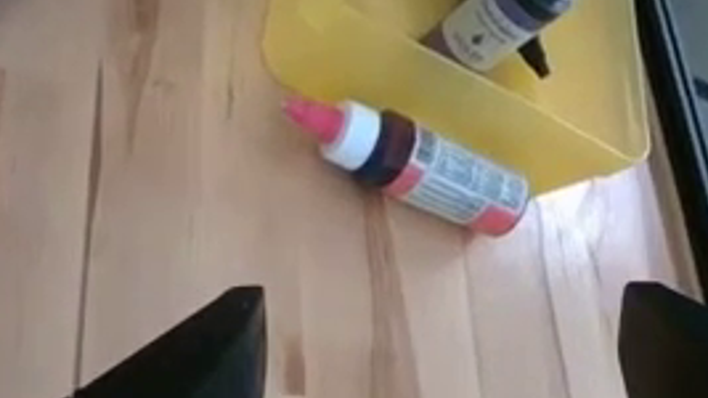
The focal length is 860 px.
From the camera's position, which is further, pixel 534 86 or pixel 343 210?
pixel 534 86

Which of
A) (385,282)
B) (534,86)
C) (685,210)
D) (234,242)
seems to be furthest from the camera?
(685,210)

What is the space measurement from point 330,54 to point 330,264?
87 millimetres

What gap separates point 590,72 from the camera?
1.516 ft

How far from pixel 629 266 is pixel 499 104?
16.1 centimetres

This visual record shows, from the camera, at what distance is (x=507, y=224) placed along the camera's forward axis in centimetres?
39.8

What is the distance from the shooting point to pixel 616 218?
1.603 ft

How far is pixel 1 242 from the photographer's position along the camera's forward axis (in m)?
0.291

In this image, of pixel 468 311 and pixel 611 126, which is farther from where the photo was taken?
pixel 611 126

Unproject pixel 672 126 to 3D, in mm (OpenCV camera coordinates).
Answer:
(204, -47, 548)

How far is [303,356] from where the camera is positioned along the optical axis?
0.338 m

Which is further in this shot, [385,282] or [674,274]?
[674,274]

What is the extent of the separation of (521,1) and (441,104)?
0.067 meters

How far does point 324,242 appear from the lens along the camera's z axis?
1.202 ft

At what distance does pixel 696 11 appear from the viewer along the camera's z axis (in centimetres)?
256.8

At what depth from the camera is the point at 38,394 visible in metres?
0.278

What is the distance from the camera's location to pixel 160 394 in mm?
75

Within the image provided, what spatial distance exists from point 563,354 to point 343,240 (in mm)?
130

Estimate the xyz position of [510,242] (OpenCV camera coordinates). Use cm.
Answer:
(7.8, 2.2, 43.1)

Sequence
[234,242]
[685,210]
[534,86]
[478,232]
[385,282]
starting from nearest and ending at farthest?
[234,242] → [385,282] → [478,232] → [534,86] → [685,210]

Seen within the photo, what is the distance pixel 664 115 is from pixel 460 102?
24.2cm

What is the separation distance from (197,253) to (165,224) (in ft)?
0.053

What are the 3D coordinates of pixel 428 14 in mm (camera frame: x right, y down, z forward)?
(40, -99, 463)
